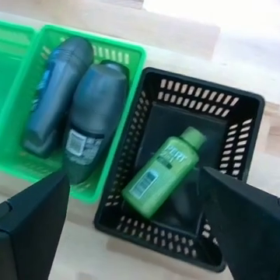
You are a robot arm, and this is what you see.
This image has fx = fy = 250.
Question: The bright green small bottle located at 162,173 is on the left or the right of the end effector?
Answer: Right, as far as I can tell.

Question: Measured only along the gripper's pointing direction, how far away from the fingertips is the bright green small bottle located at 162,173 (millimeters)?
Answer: About 120 millimeters along the axis.

